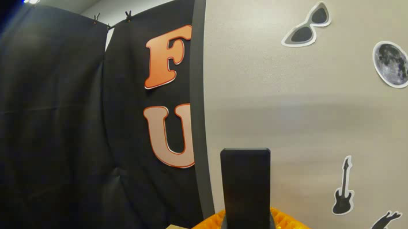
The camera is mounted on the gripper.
(1) Let me know the depth of the dark upright handle at pixel (x=247, y=204).
[A] 29.6 cm
[B] 6.4 cm
[C] 17.8 cm
[D] 10.7 cm
Solution: D
(2) I need to know which of point (x=140, y=88) and the guitar at pixel (x=344, y=187) is farther from the camera.
[A] the guitar at pixel (x=344, y=187)
[B] point (x=140, y=88)
Solution: B
(3) Is point (x=315, y=226) nearer to the camera than point (x=124, y=153), or the other way round?
[A] point (x=315, y=226)
[B] point (x=124, y=153)
Solution: A
(4) What's the camera's distance to point (x=146, y=149)?
[A] 78.9 cm
[B] 40.4 cm
Solution: A
(5) How far is point (x=169, y=102) from me, looking through this camera?
[A] 36.5 cm
[B] 76.0 cm
Solution: B
(6) Please report the distance between the lens and point (x=121, y=222).
[A] 73.5 cm
[B] 40.0 cm
Solution: A
(7) Range to point (x=141, y=180)?
[A] 79.2 cm
[B] 52.3 cm
Solution: A
